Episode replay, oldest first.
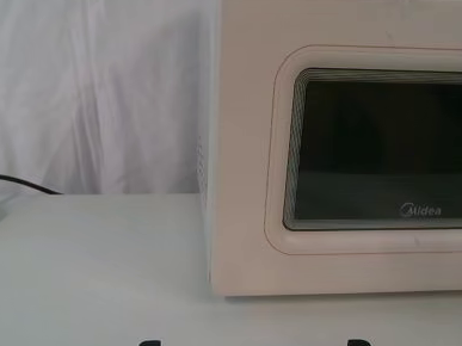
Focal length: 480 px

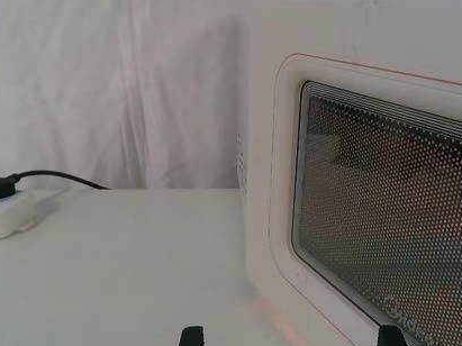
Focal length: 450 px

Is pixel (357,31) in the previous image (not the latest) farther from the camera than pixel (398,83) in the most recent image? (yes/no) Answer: yes
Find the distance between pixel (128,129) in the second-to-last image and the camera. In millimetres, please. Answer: about 652 mm
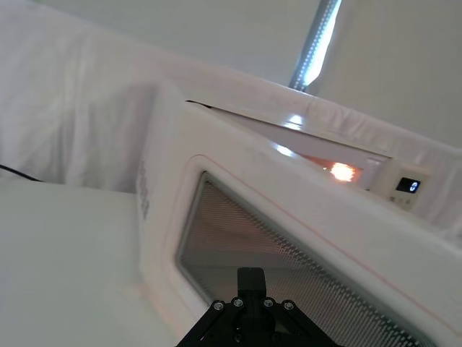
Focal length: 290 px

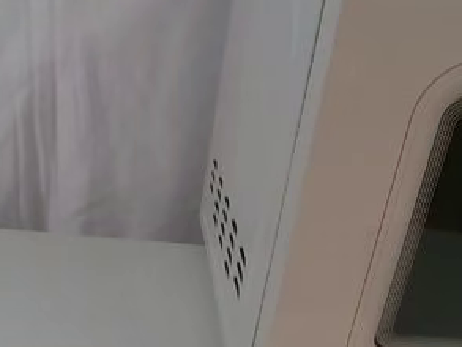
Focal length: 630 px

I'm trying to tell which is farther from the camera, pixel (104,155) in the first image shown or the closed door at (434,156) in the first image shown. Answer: pixel (104,155) in the first image shown
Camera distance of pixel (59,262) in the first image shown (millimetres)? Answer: about 451 mm
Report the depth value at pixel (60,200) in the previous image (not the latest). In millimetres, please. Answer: about 501 mm
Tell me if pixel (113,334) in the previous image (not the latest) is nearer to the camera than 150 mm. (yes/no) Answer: no
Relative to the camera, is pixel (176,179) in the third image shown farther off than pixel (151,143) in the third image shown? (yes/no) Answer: no
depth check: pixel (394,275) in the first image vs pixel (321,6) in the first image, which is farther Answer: pixel (394,275) in the first image
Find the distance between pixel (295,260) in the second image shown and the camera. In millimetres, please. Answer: about 306 mm
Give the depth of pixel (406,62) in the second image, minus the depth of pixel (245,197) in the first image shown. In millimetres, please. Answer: -150 mm
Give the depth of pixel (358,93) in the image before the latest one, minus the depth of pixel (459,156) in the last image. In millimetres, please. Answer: 763 mm
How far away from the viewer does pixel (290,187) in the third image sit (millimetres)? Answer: about 217 mm
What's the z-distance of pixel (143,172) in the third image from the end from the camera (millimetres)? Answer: about 681 mm
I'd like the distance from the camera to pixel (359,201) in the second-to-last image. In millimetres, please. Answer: about 184 mm
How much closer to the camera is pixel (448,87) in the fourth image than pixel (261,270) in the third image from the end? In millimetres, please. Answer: 109 mm
